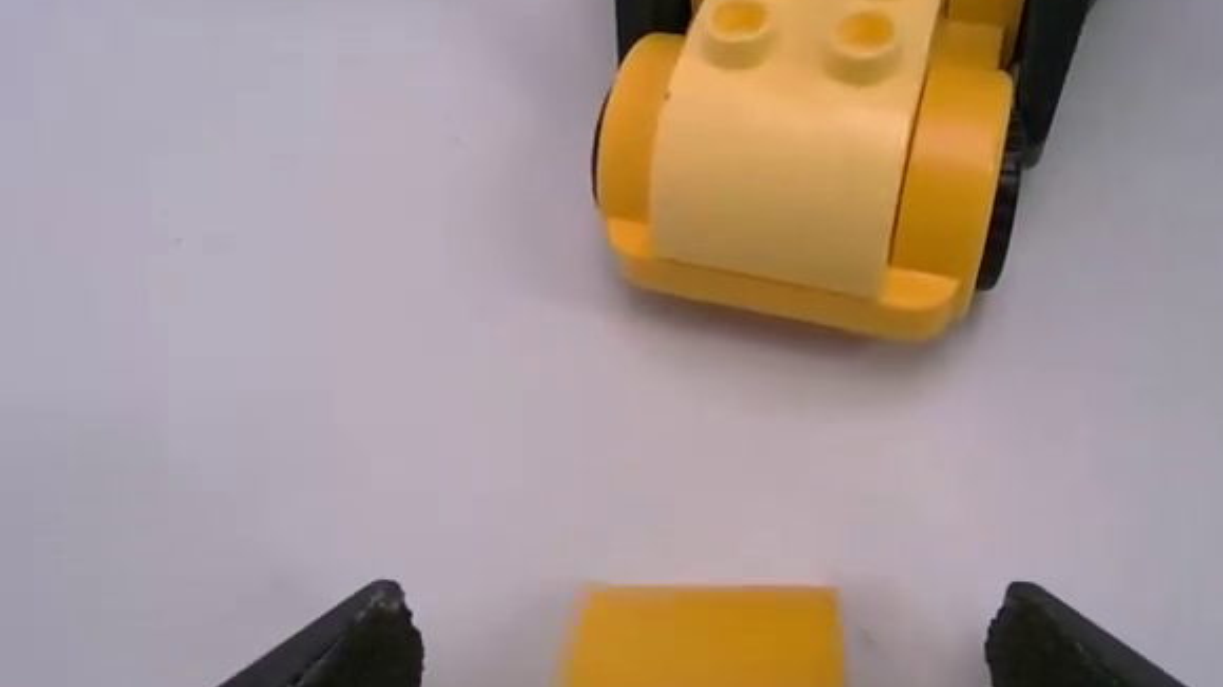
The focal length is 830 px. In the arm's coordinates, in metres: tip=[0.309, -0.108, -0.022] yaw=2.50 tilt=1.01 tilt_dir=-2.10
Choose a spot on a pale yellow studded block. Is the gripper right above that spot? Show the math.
Pale yellow studded block: at (785, 131)
Spot straight below the gripper: (697, 628)
Gap right in the picture: about 0.016 m
Gap up in the picture: about 0.058 m
Picture right, in the arm's axes = (cos(yaw), sin(yaw)) = (cos(2.50), sin(2.50)) = (-0.801, 0.598)
Picture up, in the arm's axes = (-sin(yaw), cos(yaw)) = (-0.598, -0.801)
Move = gap right * picture right + gap up * picture up = 0.016 * (-0.801, 0.598) + 0.058 * (-0.598, -0.801) = (-0.048, -0.037) m
Target = tip + move = (0.309, -0.108) + (-0.048, -0.037) = (0.261, -0.145) m
Distance to move = sqrt((-0.048)^2 + (-0.037)^2) = 0.061 m
Lined up (within 0.02 m)? 0.061 >= 0.02, so no
